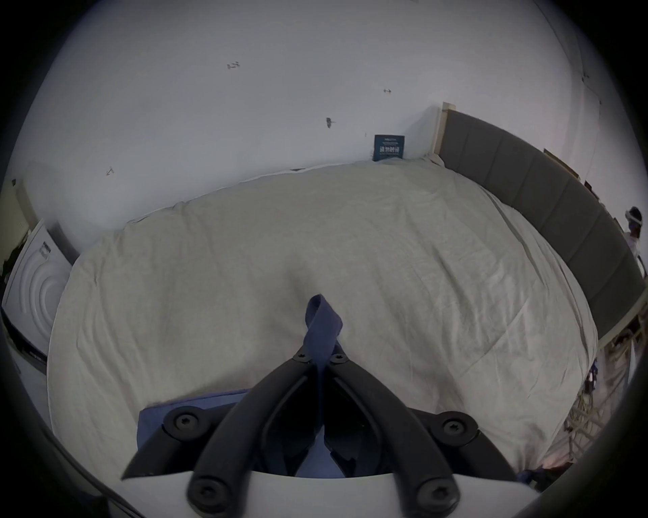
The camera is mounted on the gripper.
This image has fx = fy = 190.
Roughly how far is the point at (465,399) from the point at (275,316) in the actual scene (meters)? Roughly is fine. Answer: roughly 0.34 m
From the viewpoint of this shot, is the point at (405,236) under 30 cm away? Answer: no
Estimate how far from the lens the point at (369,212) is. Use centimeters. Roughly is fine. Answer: roughly 48 cm
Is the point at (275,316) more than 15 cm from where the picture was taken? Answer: yes
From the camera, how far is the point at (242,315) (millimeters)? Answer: roughly 295 mm
